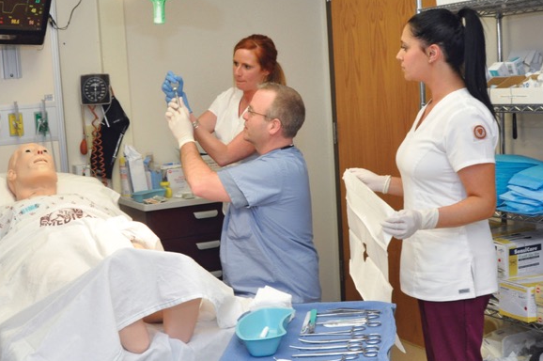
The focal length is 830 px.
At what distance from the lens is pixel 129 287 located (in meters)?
2.01

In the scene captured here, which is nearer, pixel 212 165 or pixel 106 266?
pixel 106 266

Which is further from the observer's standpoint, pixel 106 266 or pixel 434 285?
pixel 434 285

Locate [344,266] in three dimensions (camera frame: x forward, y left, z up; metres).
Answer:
(4.49, -0.39, -0.46)

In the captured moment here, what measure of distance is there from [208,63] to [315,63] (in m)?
0.62

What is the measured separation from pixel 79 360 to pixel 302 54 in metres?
2.80

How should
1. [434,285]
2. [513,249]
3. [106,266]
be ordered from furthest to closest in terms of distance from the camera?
[513,249] > [434,285] > [106,266]

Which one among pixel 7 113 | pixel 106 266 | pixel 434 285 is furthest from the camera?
pixel 7 113

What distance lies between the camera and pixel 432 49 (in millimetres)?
2380

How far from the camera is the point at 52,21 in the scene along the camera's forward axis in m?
3.72

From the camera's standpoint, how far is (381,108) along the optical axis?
4.03 metres

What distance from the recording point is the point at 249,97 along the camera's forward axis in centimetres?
340

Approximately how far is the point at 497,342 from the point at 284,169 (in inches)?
44.2

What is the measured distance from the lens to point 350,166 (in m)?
4.31

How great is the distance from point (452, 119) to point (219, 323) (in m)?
0.85

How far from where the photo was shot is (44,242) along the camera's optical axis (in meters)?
2.63

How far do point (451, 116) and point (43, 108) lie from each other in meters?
2.06

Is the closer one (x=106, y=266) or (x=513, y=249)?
(x=106, y=266)

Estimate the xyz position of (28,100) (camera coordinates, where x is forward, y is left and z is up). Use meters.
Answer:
(3.69, 1.09, 0.36)

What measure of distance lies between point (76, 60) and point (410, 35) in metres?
1.92

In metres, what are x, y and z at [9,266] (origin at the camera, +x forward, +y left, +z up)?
(2.64, 0.84, -0.28)

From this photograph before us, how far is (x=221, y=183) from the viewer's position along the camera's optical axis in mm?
2549

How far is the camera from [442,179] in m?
2.39
